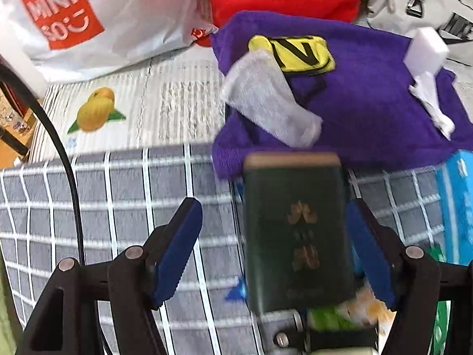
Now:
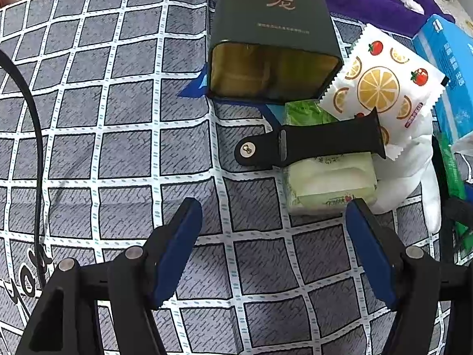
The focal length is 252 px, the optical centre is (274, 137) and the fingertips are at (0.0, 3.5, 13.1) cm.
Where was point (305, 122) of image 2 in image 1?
[325, 324]
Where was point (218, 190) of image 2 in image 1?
out of view
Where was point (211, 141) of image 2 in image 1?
[256, 338]
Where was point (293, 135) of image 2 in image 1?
[315, 337]
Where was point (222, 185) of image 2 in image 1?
out of view
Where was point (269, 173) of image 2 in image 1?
[298, 350]
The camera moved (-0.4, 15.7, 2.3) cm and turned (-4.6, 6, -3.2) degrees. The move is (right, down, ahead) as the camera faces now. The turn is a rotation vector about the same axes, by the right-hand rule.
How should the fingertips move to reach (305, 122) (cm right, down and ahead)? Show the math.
Match in image 1: (325, 324)
Lens distortion: too large to triangulate
Depth: about 16.3 cm
Right of the camera = (x - centre x) * depth / focal length = (305 - 274) * 16.3 / 252 = 2.0 cm
Down from the camera = (y - centre y) * depth / focal length = (122 - 137) * 16.3 / 252 = -1.0 cm
Offset = (right, down, depth) - fingertips = (2.0, -1.0, 16.3) - (0.0, 3.5, 13.1) = (2.0, -4.5, 3.2) cm
Between the fingers? no
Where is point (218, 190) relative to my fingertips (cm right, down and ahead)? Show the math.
Match in image 1: out of view, so can't triangulate
Depth: about 14.1 cm
Right of the camera = (x - centre x) * depth / focal length = (218 - 274) * 14.1 / 252 = -3.1 cm
Down from the camera = (y - centre y) * depth / focal length = (190 - 137) * 14.1 / 252 = 3.0 cm
Offset = (right, down, depth) - fingertips = (-3.1, 3.0, 14.1) - (0.0, 3.5, 13.1) = (-3.1, -0.5, 1.0) cm
Between the fingers? maybe
